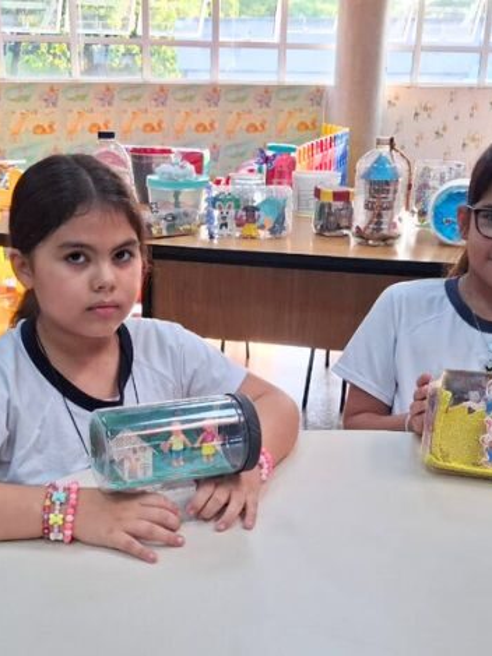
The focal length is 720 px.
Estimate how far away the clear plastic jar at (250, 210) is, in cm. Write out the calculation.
Edges: (207, 211), (292, 212)
True size ≈ 28.7 cm
Size in the image = sqrt((292 - 207)^2 + (212 - 211)^2) = 85 px
Distance from the camera = focal length * true size / size in the image = 720 * 28.7 / 85 = 243.1 cm
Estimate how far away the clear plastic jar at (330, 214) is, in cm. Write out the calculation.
Edges: (332, 186), (332, 236)
True size ≈ 17.4 cm
Size in the image = 236 - 186 = 50 px
Distance from the camera = focal length * true size / size in the image = 720 * 17.4 / 50 = 250.6 cm
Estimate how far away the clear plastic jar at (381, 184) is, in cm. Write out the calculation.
Edges: (385, 137), (377, 245)
True size ≈ 36.6 cm
Size in the image = sqrt((385 - 377)^2 + (245 - 137)^2) = 108 px
Distance from the camera = focal length * true size / size in the image = 720 * 36.6 / 108 = 244.0 cm
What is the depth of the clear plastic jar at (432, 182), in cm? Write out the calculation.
Edges: (463, 162), (414, 213)
True size ≈ 27.9 cm
Size in the image = sqrt((463 - 414)^2 + (213 - 162)^2) = 71 px
Distance from the camera = focal length * true size / size in the image = 720 * 27.9 / 71 = 282.9 cm
